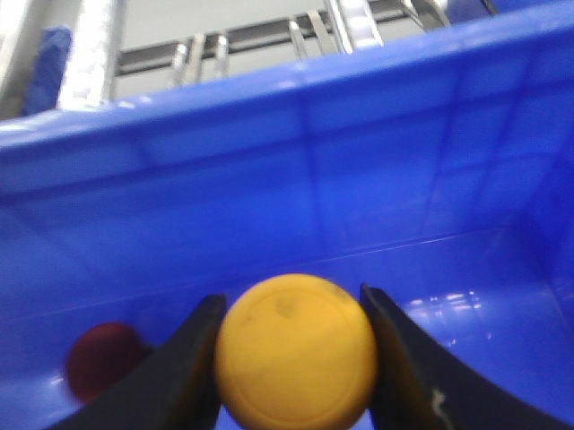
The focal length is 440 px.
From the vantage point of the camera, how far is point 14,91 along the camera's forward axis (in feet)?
1.52

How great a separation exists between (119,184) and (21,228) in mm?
63

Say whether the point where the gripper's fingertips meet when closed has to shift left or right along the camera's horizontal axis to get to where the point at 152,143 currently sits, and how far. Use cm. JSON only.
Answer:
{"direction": "left", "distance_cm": 5.9}

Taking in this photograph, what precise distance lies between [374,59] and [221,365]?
0.14 metres

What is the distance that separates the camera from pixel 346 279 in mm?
294

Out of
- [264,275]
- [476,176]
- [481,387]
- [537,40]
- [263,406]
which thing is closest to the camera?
[481,387]

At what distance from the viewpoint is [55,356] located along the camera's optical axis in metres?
0.30

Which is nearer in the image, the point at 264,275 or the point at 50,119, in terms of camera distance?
the point at 50,119

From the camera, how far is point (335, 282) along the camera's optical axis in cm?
29.4

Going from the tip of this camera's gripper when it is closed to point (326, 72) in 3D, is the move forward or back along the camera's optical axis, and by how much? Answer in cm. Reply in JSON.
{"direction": "forward", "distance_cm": 6.3}

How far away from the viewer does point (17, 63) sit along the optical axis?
19.18 inches

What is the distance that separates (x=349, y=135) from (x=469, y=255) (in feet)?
0.47

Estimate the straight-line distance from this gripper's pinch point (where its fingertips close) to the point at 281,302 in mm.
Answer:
16

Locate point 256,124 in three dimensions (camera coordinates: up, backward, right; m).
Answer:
(0.035, -0.189, -0.012)

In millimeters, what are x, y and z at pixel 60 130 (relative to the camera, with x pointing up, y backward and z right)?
(30, -182, -91)

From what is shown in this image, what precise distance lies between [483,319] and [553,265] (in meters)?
0.05

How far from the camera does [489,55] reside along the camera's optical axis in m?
0.18

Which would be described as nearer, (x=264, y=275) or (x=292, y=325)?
(x=292, y=325)

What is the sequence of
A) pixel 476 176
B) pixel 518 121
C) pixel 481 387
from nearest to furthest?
1. pixel 481 387
2. pixel 518 121
3. pixel 476 176

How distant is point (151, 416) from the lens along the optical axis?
2.56 inches

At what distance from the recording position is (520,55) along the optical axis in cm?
18.1

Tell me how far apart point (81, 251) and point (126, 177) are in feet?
0.24

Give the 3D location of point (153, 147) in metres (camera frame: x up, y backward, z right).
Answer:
(0.025, -0.192, -0.057)

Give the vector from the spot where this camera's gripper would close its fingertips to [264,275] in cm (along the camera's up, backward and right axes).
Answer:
(-1.6, -18.1, -1.7)

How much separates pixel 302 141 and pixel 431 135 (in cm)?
6.3

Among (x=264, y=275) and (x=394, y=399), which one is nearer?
(x=394, y=399)

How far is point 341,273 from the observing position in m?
0.30
